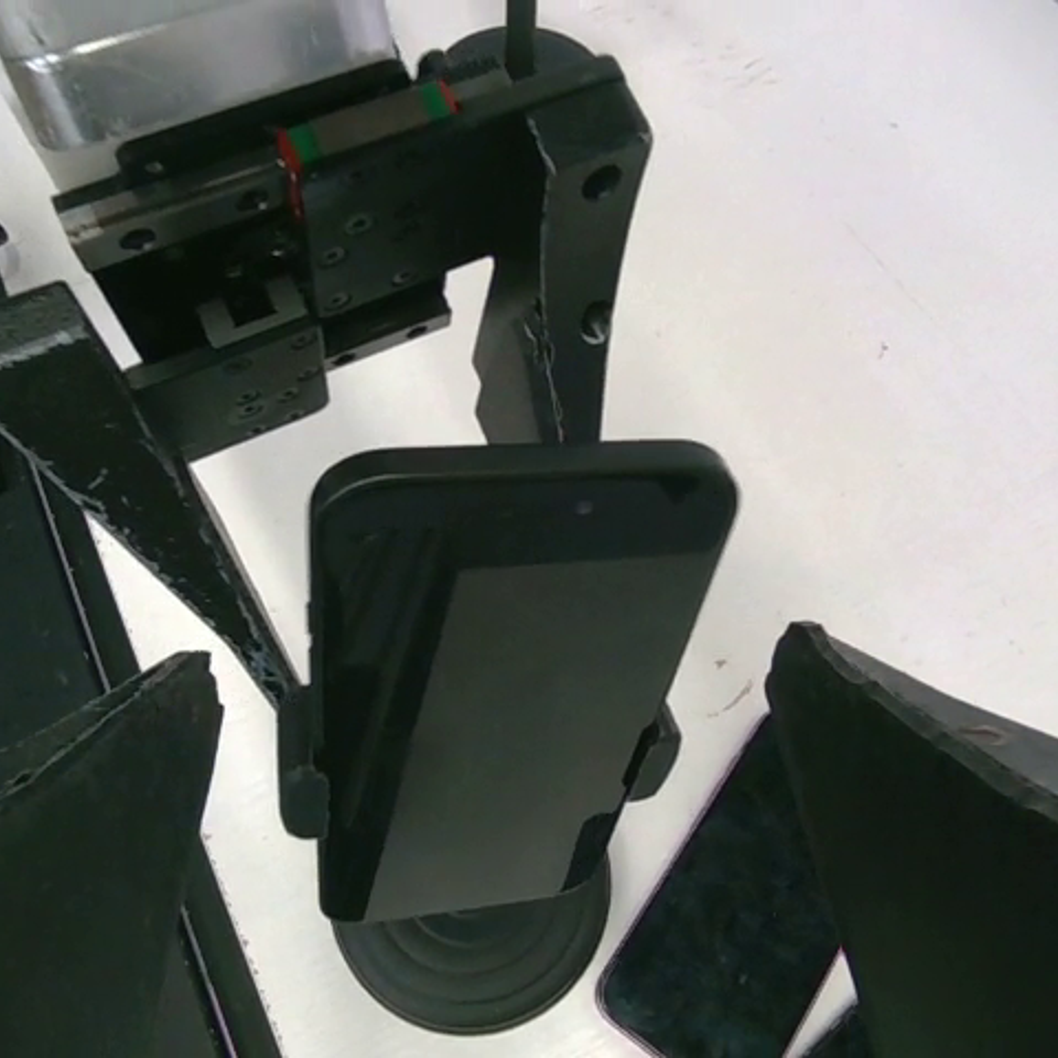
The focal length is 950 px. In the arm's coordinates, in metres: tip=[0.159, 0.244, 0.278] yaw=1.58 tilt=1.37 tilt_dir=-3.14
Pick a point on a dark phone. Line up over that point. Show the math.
Dark phone: pixel (715, 970)
Where the gripper would land: (489, 731)
Offset right in the image ≈ 0.087 m
Offset up in the image ≈ -0.032 m
Image right, in the arm's axes = (cos(yaw), sin(yaw)) = (cos(1.58), sin(1.58)) = (-0.009, 1.000)
Image up, in the arm's axes = (-sin(yaw), cos(yaw)) = (-1.000, -0.009)
Move = offset right × image right + offset up × image up = 0.087 × (-0.009, 1.000) + (-0.032) × (-1.000, -0.009) = (0.031, 0.087) m
Target = tip + move = (0.159, 0.244) + (0.031, 0.087) = (0.190, 0.331) m
Length of the move = √(0.031² + 0.087²) = 0.092 m
Already lined up (within 0.02 m)? 0.092 ≥ 0.02, so no
